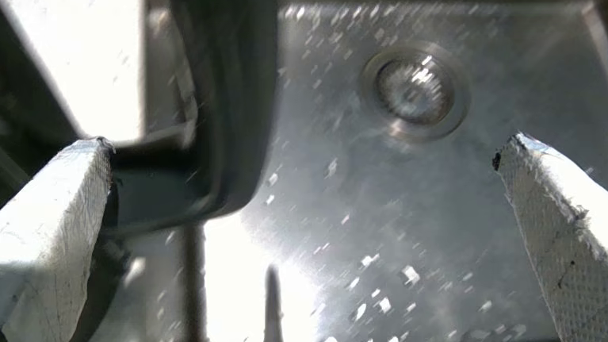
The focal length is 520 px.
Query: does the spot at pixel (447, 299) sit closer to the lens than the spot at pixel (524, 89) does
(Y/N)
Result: Y
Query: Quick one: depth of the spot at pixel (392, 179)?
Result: about 521 mm
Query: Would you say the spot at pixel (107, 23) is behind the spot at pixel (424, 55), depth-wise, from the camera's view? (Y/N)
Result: N
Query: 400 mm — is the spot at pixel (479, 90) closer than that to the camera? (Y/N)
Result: N
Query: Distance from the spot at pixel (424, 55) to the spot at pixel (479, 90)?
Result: about 69 mm
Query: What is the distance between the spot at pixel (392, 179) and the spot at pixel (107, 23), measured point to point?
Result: about 326 mm
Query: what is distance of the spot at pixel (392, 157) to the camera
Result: about 531 mm
